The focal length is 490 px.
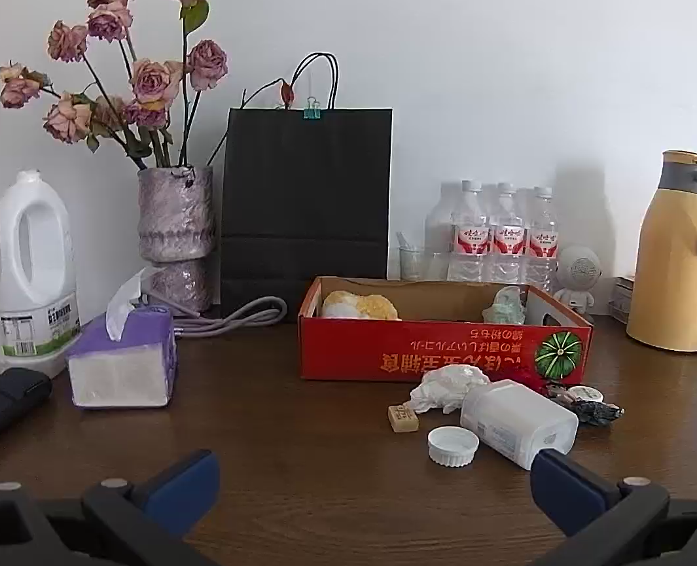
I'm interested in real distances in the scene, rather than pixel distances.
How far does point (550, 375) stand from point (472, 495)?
0.770 feet

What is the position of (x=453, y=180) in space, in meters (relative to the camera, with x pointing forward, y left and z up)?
(0.821, -0.178, 0.180)

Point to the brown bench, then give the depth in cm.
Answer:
(313, 485), 33.6 cm

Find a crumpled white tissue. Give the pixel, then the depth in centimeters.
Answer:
(446,387), 45.3 centimeters

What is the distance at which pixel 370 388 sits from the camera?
505mm

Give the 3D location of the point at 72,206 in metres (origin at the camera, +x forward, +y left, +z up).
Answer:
(0.801, 0.515, 0.153)

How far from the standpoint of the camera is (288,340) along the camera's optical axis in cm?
65.5

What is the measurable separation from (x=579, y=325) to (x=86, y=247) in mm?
817

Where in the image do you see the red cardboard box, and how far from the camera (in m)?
(444, 345), 0.503 m

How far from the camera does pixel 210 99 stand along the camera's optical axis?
31.19 inches

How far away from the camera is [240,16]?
2.501ft

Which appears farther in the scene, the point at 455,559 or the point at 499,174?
the point at 499,174

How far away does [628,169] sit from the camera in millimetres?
800

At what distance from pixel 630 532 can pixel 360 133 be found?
0.689m

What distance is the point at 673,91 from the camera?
0.764 meters

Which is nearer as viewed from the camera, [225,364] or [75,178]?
[225,364]

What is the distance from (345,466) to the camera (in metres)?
0.363

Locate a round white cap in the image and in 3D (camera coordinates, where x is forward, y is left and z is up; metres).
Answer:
(451, 446), at (0.363, -0.081, -0.128)

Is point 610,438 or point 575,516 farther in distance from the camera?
point 610,438

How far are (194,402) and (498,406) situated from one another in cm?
29.2

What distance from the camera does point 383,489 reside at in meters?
0.332

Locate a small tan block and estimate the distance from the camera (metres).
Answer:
[402,418], 0.414 metres

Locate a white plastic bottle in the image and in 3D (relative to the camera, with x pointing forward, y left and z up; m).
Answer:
(516,424), at (0.349, -0.129, -0.108)
